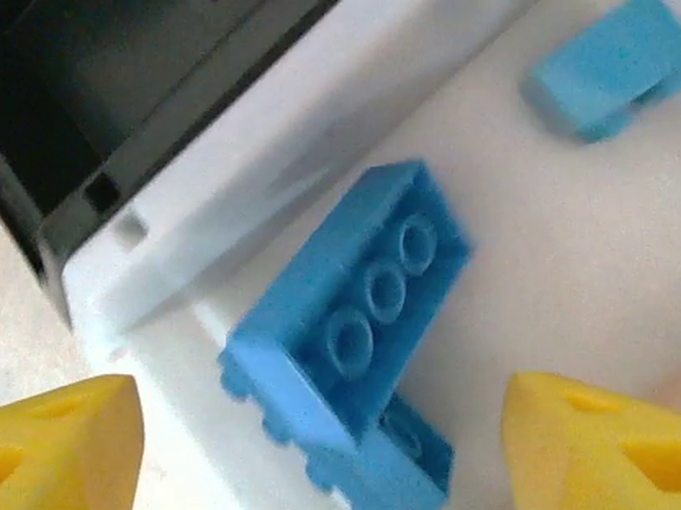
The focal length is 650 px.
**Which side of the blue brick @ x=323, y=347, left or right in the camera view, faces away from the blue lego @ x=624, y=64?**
left

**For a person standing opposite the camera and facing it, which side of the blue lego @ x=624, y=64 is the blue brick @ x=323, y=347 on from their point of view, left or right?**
right

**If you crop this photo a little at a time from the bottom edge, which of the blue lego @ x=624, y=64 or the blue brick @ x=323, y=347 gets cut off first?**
the blue brick

